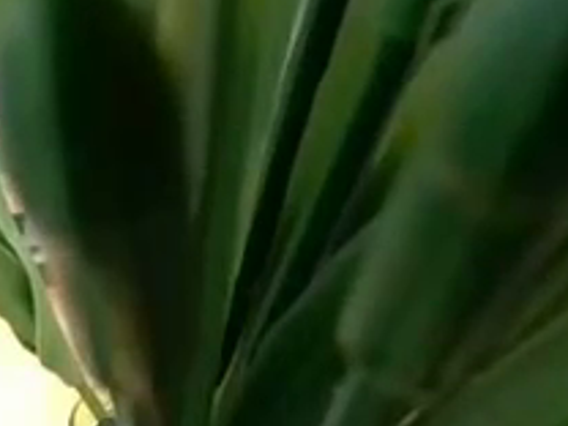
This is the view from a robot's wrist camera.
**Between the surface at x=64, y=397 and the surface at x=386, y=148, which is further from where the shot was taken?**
the surface at x=64, y=397

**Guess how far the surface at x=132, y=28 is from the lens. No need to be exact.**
~7 cm

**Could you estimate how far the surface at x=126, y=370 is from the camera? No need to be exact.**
~7 cm

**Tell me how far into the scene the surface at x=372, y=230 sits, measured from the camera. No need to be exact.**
~7 cm

